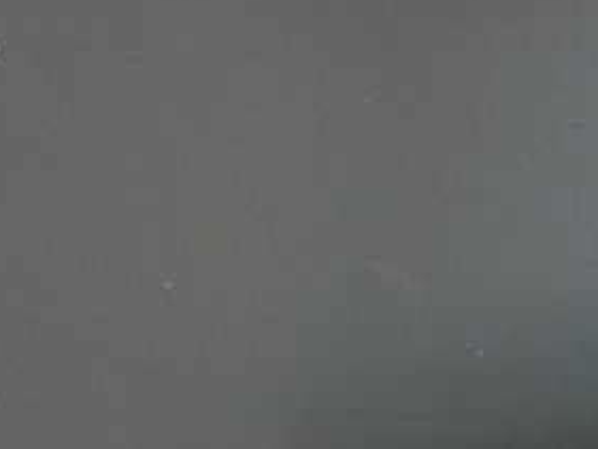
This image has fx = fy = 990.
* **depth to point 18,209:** 17.8cm
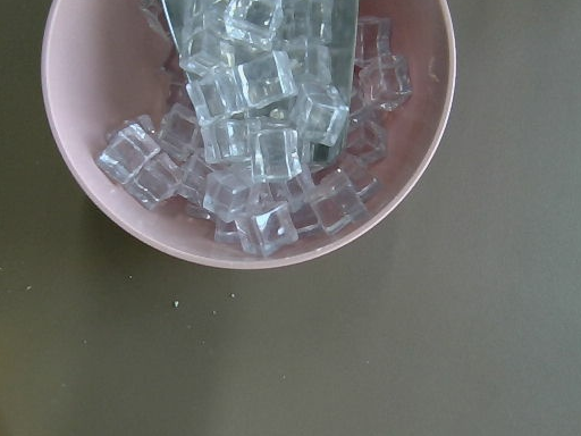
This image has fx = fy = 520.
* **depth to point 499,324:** 34.1cm
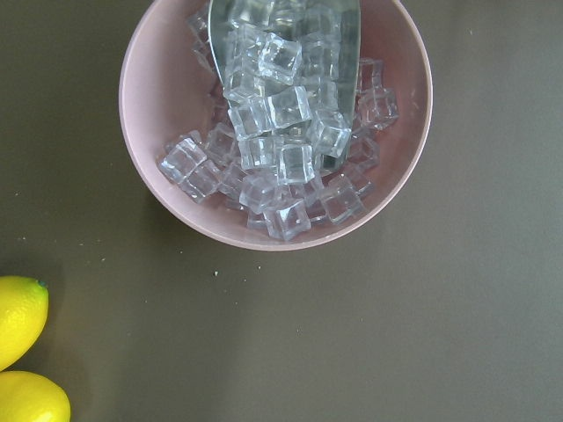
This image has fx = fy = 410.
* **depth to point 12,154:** 36.2cm
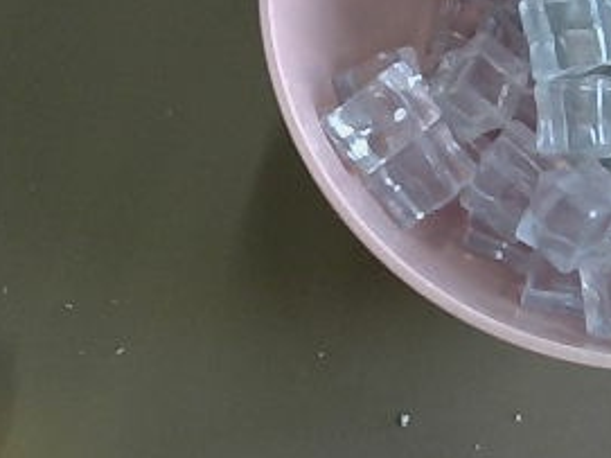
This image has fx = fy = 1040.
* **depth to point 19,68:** 38.3cm
